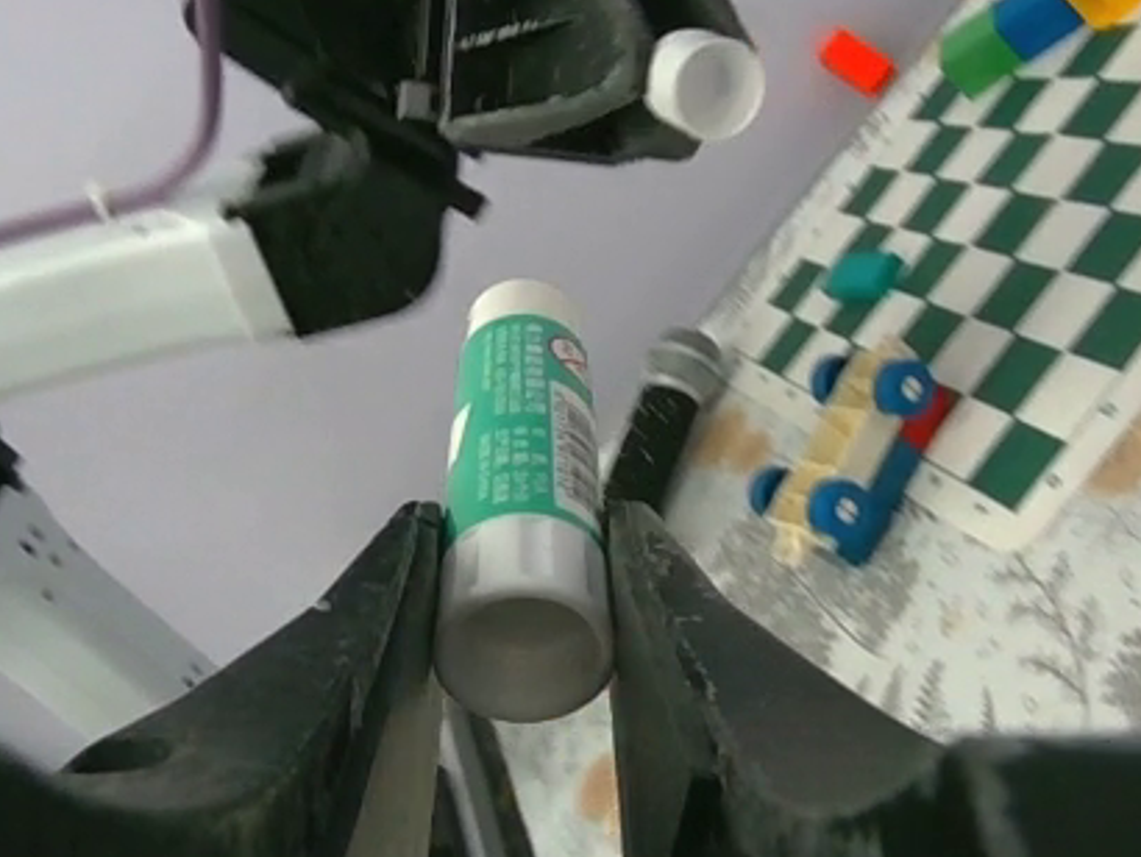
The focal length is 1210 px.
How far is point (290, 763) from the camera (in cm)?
7.1
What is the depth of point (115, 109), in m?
0.80
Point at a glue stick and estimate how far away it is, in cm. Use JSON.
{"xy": [524, 599], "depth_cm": 12.3}
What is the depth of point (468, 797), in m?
0.72
